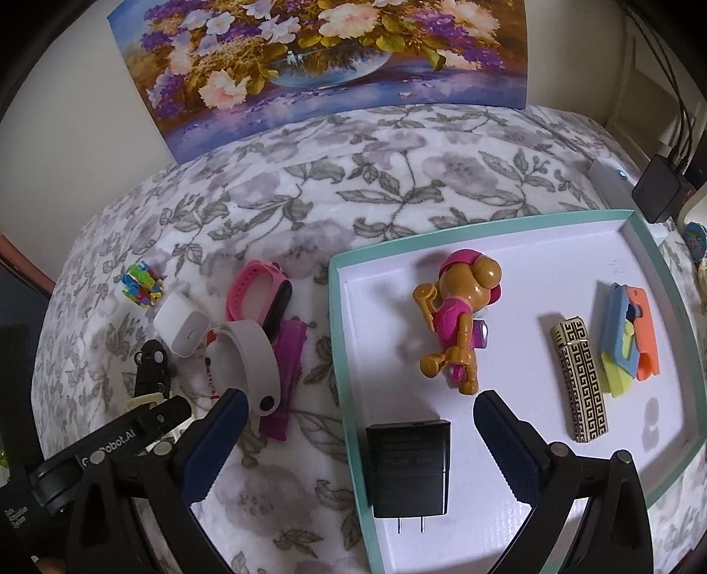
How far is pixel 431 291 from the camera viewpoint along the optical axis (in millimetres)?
129

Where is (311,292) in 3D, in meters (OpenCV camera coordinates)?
(-0.034, -0.014, 0.198)

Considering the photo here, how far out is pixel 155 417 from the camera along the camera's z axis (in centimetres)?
12.6

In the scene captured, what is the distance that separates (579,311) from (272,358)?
211 millimetres

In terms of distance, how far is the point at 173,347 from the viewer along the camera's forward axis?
0.18 meters

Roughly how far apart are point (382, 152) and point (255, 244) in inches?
6.26

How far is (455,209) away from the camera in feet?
0.67

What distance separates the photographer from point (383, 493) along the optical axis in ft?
0.36

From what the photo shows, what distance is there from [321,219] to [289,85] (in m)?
0.25

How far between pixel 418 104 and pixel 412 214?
0.23 meters

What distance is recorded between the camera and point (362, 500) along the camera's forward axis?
4.43 inches

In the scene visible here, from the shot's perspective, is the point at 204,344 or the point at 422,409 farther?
the point at 204,344

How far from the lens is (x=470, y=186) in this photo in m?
0.21

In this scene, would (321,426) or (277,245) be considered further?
(277,245)

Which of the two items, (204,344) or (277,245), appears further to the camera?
(277,245)

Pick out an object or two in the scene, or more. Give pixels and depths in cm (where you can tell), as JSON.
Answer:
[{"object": "black power adapter", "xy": [409, 468], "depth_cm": 11.2}, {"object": "gold patterned lighter", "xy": [581, 380], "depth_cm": 12.0}, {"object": "teal tray", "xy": [340, 353], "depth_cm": 15.0}, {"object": "pink watch band", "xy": [250, 292]}, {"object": "grey watch band", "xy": [248, 358]}, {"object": "purple strip", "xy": [287, 375], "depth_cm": 16.8}]

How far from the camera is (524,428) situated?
0.07 meters

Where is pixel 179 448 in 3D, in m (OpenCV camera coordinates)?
(-0.056, 0.043, 0.064)
